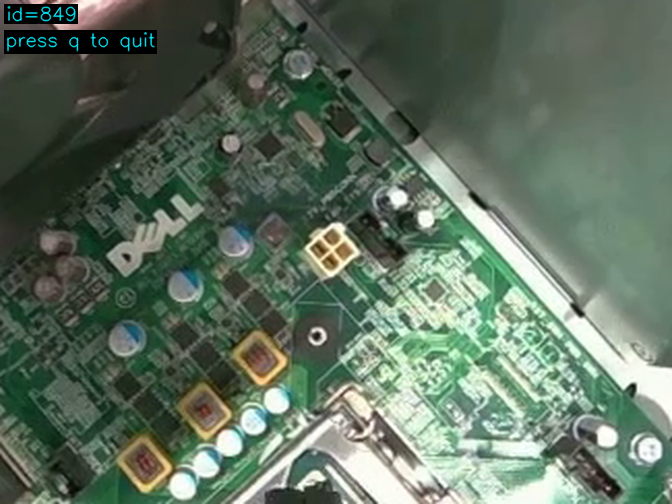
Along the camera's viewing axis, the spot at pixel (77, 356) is 8 in out.
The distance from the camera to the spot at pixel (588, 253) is 8 in.
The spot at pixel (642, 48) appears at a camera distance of 5 in.
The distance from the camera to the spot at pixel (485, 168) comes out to 8 in.
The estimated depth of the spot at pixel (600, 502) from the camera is 9 in.
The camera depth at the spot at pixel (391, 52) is 8 in.
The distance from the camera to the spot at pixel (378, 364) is 8 in.
